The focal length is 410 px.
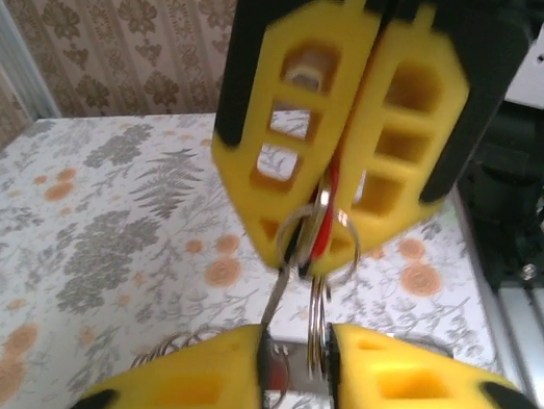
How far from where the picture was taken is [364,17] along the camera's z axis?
7.1 cm

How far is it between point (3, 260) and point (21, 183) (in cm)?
16.5

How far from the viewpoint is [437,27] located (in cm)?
7.1

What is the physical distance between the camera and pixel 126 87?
0.771 m

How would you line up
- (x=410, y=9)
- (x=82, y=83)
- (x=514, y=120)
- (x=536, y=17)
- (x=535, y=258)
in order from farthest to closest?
(x=82, y=83) > (x=535, y=258) > (x=514, y=120) > (x=536, y=17) > (x=410, y=9)

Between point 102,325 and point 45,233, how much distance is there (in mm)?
185

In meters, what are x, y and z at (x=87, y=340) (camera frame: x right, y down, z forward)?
(-0.175, 0.129, 0.394)

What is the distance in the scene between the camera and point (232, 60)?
77 mm

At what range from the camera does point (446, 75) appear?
0.244 ft

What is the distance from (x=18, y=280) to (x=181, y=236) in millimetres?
185

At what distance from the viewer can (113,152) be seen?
25.56 inches

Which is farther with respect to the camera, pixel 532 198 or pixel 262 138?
pixel 532 198

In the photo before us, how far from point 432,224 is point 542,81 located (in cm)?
18.5

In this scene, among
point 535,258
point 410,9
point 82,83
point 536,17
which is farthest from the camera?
point 82,83

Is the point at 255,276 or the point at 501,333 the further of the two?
the point at 255,276

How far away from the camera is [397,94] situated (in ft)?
0.283

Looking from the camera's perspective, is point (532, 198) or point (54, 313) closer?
point (532, 198)

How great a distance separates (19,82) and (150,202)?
1.449 ft

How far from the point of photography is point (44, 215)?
0.547 meters

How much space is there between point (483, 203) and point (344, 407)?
1.320ft

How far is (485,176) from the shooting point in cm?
39.6

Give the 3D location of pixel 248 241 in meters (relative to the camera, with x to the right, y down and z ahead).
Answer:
(-0.027, 0.042, 0.464)

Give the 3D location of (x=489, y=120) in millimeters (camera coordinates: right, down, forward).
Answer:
(43, -17, 78)
